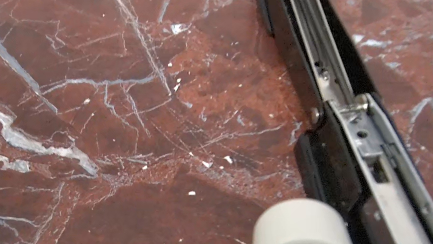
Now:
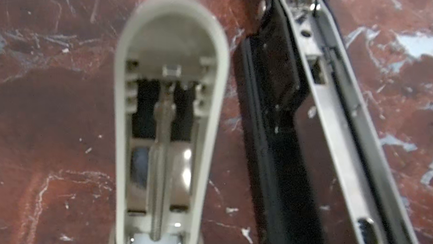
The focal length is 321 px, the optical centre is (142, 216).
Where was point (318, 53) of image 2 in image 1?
[377, 152]
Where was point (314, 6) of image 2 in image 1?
[367, 105]
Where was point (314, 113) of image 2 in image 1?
[379, 217]
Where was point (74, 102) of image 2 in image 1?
[156, 212]
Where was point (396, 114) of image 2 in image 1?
out of view
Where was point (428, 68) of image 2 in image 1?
out of view
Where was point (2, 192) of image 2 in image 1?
out of view
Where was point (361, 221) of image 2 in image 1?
out of view
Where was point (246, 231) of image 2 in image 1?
out of view
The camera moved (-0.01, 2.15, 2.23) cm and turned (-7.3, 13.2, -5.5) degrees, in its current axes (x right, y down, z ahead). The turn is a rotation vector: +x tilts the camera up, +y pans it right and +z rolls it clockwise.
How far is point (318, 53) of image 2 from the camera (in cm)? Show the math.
Same point in image 1: (377, 152)
Lens distortion: small, but non-square pixels can throw off triangulation
Depth by eye ~ 11.0 cm
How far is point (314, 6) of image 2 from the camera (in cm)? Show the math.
Same point in image 1: (367, 105)
Lens distortion: small, but non-square pixels can throw off triangulation
Depth by eye ~ 11.9 cm
